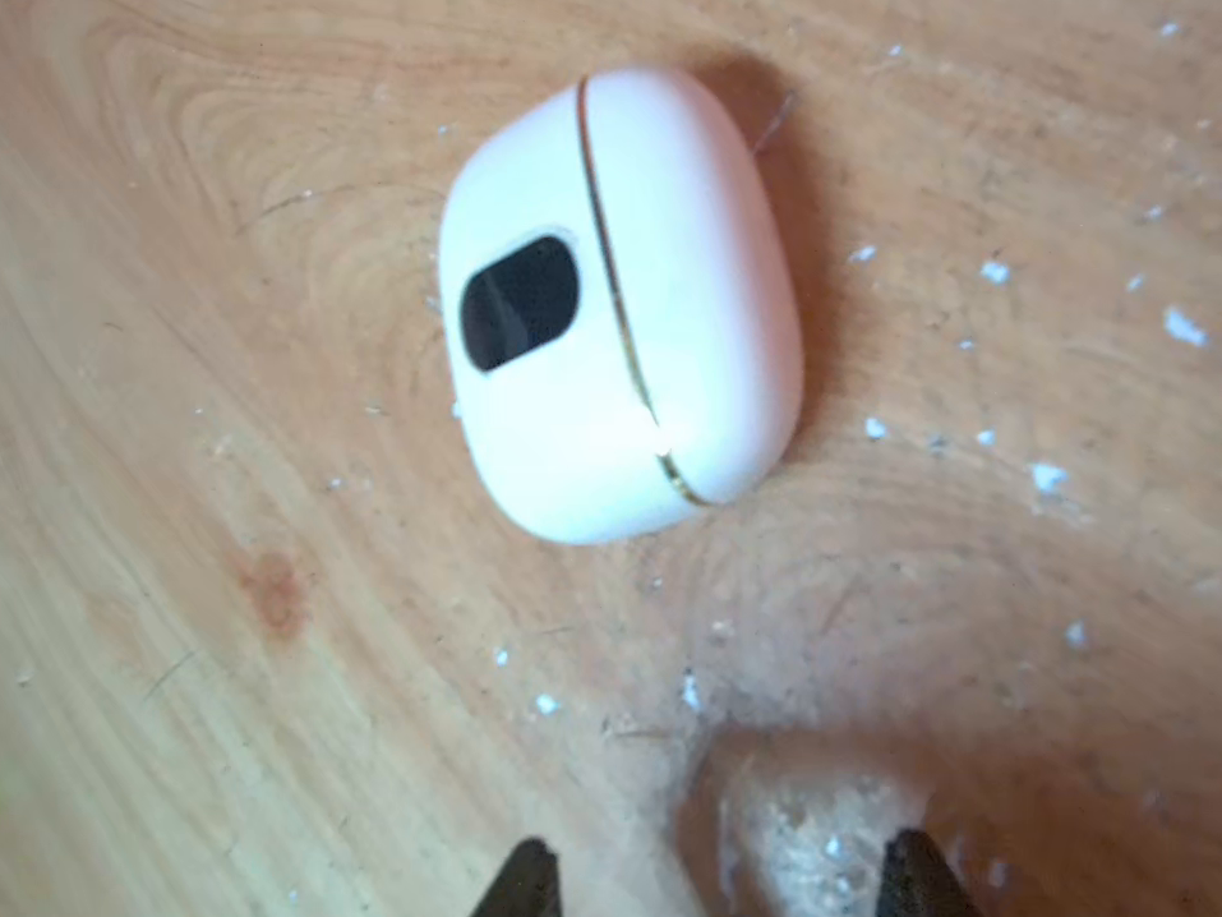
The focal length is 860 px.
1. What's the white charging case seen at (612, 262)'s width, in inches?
1.7 in or so.
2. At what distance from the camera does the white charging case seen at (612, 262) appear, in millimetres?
The white charging case seen at (612, 262) sits about 99 mm away.
